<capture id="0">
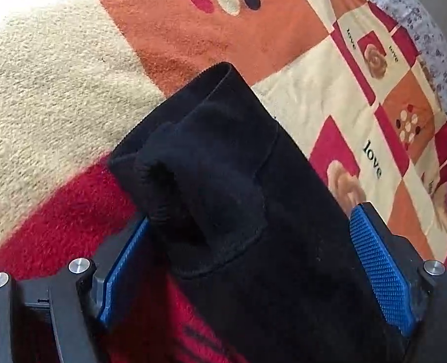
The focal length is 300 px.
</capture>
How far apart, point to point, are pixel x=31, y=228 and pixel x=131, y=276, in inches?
about 1.5 inches
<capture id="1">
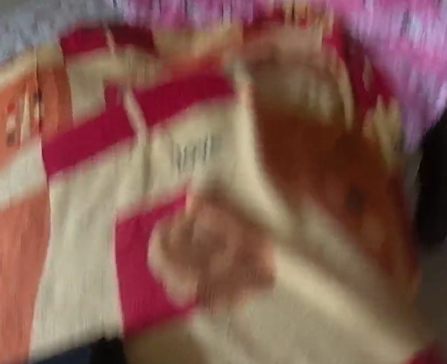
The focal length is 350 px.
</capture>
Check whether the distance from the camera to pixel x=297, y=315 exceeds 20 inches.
no
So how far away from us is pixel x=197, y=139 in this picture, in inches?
about 15.0 inches
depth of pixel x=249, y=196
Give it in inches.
about 11.2 inches
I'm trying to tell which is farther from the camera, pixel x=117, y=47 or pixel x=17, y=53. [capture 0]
pixel x=117, y=47
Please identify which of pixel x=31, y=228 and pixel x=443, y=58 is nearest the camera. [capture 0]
pixel x=31, y=228
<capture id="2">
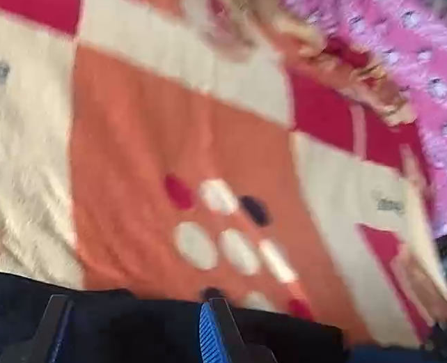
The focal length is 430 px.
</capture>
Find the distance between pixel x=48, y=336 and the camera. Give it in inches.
about 3.5 inches
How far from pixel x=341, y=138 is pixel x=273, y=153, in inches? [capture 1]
about 6.2 inches
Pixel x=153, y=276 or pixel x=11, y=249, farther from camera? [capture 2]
pixel x=153, y=276
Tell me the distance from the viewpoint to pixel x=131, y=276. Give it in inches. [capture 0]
about 3.6 inches
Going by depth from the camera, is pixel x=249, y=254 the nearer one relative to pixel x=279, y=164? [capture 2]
yes
